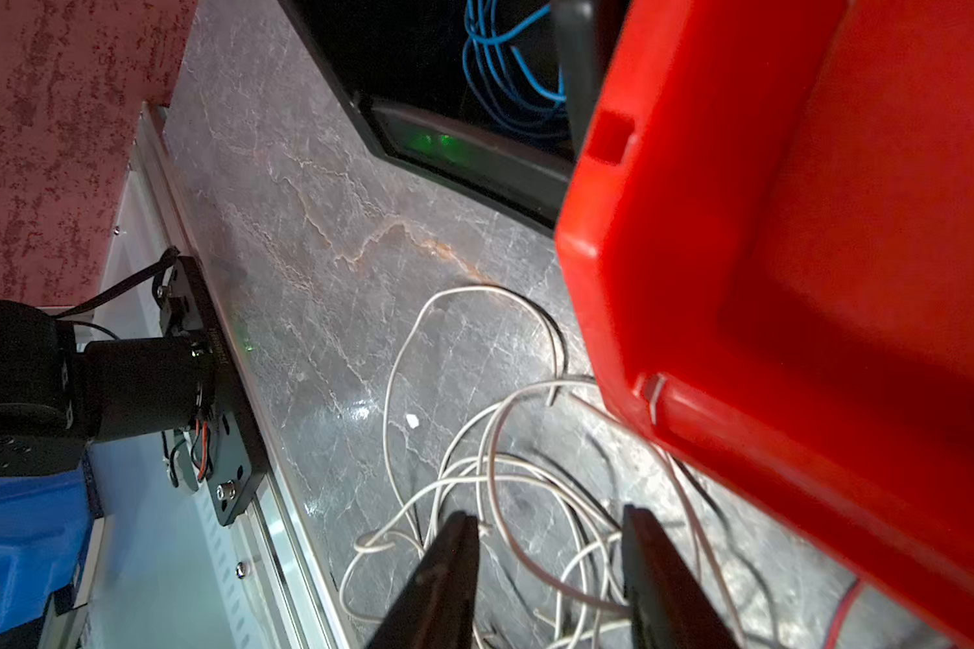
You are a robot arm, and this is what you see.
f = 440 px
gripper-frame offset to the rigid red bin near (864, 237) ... 0.078 m right, 0.050 m up and 0.039 m forward
